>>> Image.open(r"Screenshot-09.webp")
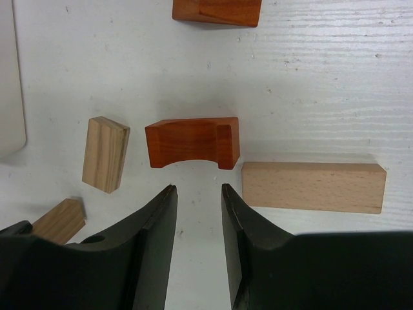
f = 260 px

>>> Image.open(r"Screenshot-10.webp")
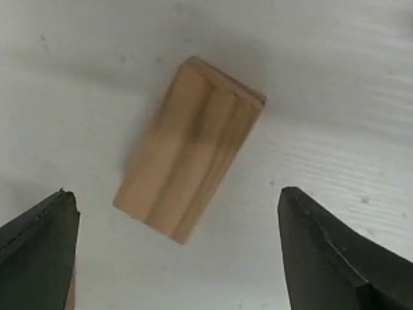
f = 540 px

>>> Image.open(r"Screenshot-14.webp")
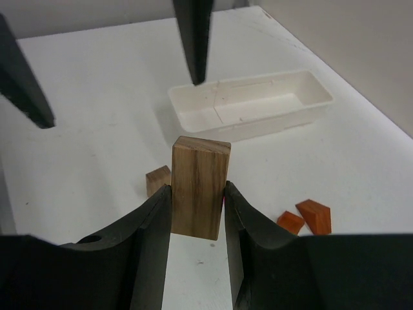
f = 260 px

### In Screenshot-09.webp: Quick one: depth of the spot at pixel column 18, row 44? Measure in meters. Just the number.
0.213

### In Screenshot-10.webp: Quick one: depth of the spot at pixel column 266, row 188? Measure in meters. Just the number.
0.193

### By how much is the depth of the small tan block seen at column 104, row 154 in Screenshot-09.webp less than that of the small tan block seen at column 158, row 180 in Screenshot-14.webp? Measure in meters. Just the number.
0.110

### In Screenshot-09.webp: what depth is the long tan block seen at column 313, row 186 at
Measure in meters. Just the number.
0.169

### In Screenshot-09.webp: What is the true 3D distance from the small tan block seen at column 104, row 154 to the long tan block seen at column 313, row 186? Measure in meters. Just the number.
0.160

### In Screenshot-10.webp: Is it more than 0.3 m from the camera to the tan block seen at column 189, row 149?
no

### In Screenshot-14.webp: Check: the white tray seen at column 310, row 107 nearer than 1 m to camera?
yes

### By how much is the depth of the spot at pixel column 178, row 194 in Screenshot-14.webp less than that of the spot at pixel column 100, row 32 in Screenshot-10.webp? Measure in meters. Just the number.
0.039

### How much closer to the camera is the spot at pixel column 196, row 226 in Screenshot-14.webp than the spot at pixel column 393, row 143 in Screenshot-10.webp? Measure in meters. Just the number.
0.023

